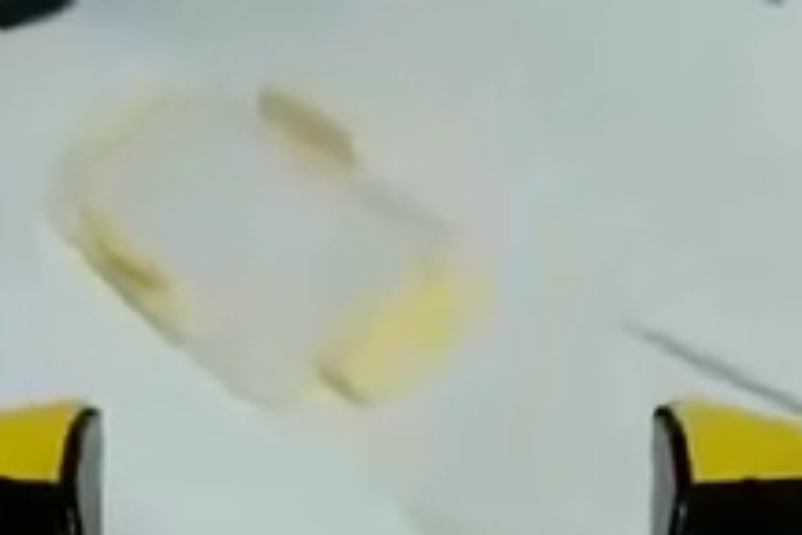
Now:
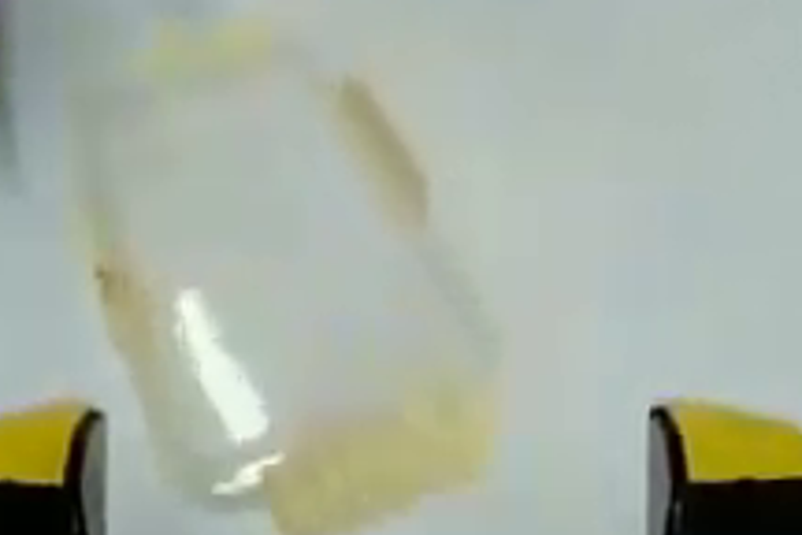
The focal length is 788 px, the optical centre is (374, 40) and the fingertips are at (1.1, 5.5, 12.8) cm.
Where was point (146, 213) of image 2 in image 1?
[137, 227]
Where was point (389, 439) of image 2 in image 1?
[396, 321]
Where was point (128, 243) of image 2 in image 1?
[128, 258]
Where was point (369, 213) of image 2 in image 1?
[315, 178]
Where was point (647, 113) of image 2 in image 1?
[493, 61]
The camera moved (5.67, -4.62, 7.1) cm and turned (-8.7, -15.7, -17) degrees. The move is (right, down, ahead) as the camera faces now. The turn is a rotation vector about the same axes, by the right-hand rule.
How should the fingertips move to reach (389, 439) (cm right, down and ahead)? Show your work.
Match in image 1: (396, 321)
Lens distortion: too large to triangulate
Depth ≈ 20.5 cm
Right of the camera ≈ 0.4 cm
Down from the camera ≈ 11.4 cm
From the fingertips = (right, down, depth) - fingertips = (0.4, 11.4, 20.5) - (1.1, 5.5, 12.8) = (-0.7, 5.9, 7.7) cm
Between the fingers? no
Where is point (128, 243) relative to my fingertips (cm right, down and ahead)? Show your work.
Match in image 1: (128, 258)
Lens distortion: significant, but it mostly cancels in the depth
Corrected for the turn = (128, 258) rotated by (8.7, 15.7, 17) degrees = (321, 82)
Parallax in x = 321 - 128 = 193 px
Pixels from centre = 321 - 374 = -53 px
Depth = (focal length * move right - pixels from centre * move ahead) / parallax = (788 * 5.67 - (-53) * 7.1) / 193 = (4467.96 - (-376.3)) / 193 = 4844.26 / 193 = 25.1 cm
Right of the camera ≈ -8.3 cm
Down from the camera ≈ 6.9 cm
From the fingertips = (right, down, depth) - fingertips = (-8.3, 6.9, 25.1) - (1.1, 5.5, 12.8) = (-9.4, 1.4, 12.3) cm
Between the fingers? no
